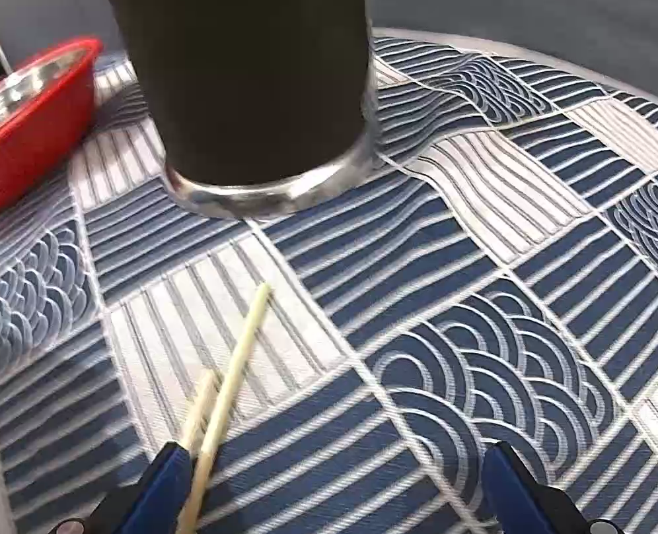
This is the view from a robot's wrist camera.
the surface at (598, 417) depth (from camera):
113 millimetres.
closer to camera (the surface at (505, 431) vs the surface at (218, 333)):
The surface at (505, 431).
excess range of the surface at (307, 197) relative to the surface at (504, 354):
48 millimetres.
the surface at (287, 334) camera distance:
141 millimetres.
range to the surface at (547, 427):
113 millimetres.
